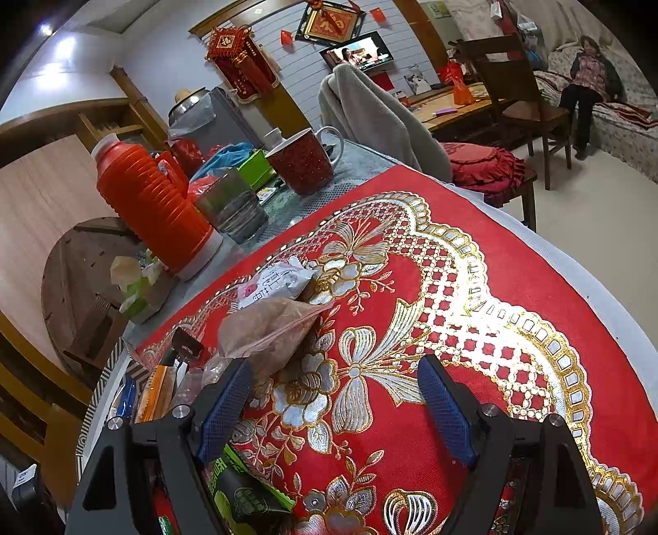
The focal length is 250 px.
The camera depth at the point at (348, 101) is 46.5 centimeters.
Seen from the camera, the point at (347, 87) lies at a depth of 43.5 centimeters.
The camera is separated from the point at (149, 315) by 46.4 centimeters.
From the viewpoint of this photo, the point at (399, 329) is 14.9 centimeters away.
The straight-line distance between the point at (399, 329) and the point at (347, 87) is 56.4 centimeters.
The distance from the camera to the point at (429, 100) is 174.9 centimeters.
The distance between the lens and the point at (424, 349) is 13.2 centimeters.
The camera depth at the point at (423, 282) is 16.1 centimeters.
